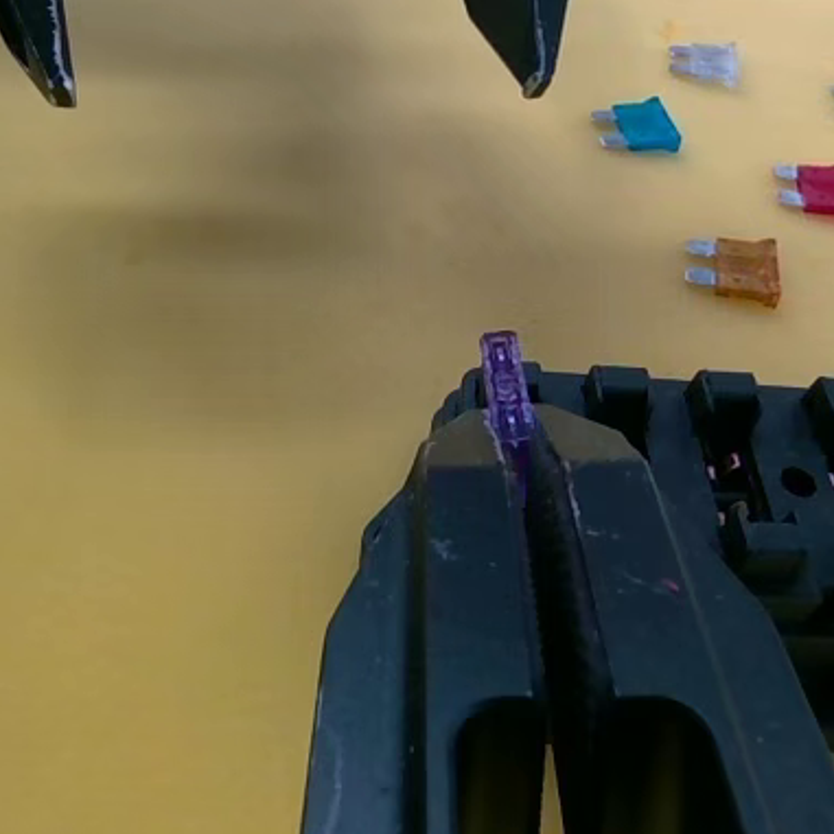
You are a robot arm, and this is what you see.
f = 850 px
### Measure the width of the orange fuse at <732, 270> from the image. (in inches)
About 0.7 in

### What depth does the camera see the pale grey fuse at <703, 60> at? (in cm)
About 21.8 cm

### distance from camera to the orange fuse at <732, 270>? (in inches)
About 6.6 in

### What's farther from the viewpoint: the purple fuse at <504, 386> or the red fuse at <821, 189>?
The red fuse

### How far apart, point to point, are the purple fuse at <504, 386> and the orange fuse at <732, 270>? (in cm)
About 8.2 cm

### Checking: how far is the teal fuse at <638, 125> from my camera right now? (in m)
About 0.196 m

